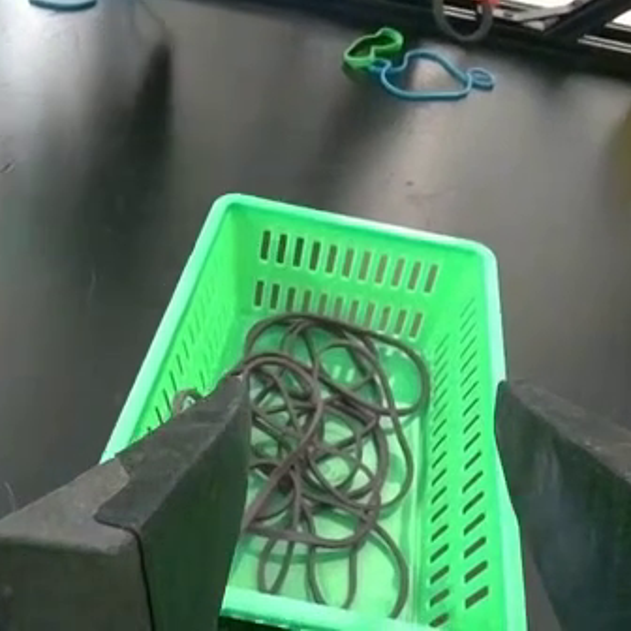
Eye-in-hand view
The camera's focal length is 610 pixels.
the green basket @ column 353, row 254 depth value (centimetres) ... 25.0
